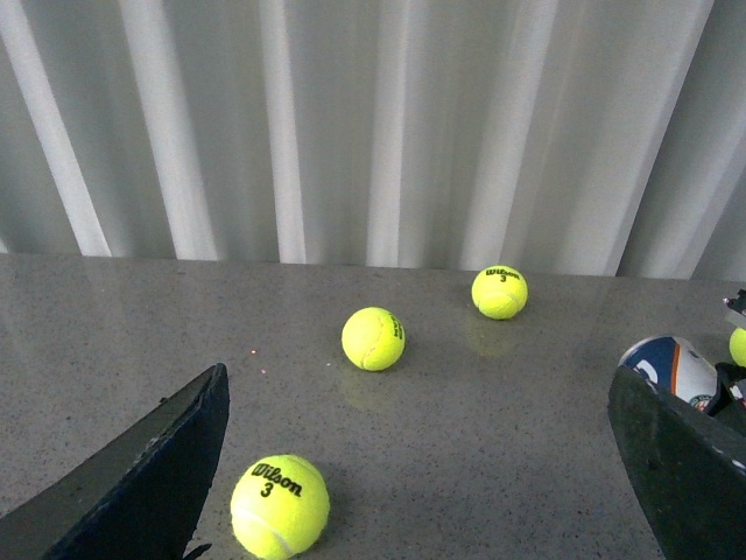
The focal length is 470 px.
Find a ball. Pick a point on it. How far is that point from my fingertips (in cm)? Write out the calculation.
Where the fingertips would meet: at (413, 385), depth: about 10.2 cm
Ball: at (281, 505), depth: about 30.5 cm
Ahead = object depth - fingertip depth = 30.5 - 10.2 = 20.3 cm
Right of the fingertips: about -6.9 cm
Down from the fingertips: about 12.3 cm
Straight-line distance = sqrt(ahead^2 + right^2 + down^2) = sqrt(20.3^2 + (-6.9)^2 + 12.3^2) = 24.7 cm
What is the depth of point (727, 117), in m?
0.598
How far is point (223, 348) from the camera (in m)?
0.527
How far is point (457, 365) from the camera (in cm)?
52.5
